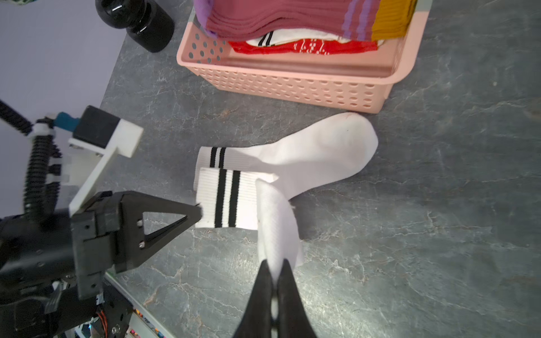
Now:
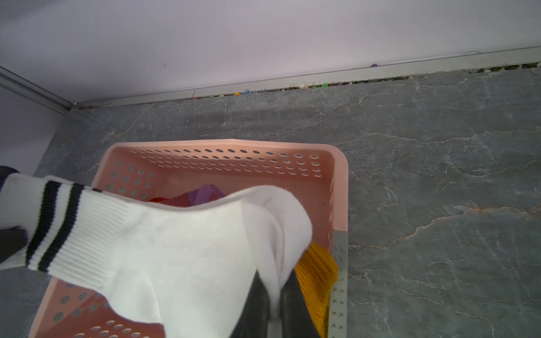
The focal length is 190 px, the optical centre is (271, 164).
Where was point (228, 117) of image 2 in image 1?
out of view
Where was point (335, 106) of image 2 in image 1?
out of view
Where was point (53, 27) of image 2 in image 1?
out of view
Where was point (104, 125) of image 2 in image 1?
out of view
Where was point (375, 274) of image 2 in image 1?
[446, 35]
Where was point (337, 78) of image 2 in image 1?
out of view
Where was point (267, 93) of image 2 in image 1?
out of view
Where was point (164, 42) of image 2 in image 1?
out of view
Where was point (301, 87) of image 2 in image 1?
out of view
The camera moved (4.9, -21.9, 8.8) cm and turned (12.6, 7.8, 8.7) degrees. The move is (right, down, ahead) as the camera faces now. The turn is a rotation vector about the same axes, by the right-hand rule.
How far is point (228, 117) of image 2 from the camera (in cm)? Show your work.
In image 1: out of view, so can't triangulate
Depth ≈ 31.4 cm
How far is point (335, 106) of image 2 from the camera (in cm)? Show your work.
In image 1: out of view, so can't triangulate
Depth ≈ 26.6 cm
